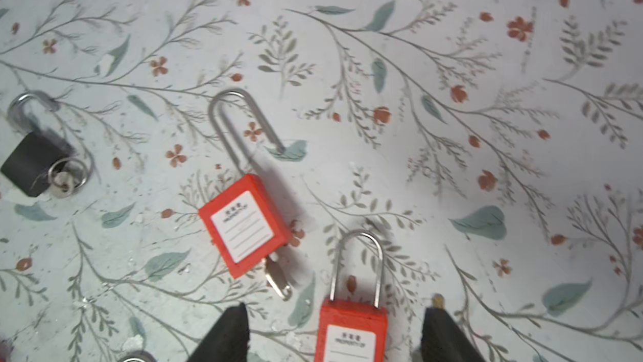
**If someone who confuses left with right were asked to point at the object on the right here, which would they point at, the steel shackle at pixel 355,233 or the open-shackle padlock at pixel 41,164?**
the open-shackle padlock

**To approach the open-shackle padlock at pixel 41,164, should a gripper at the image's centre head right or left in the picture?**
left

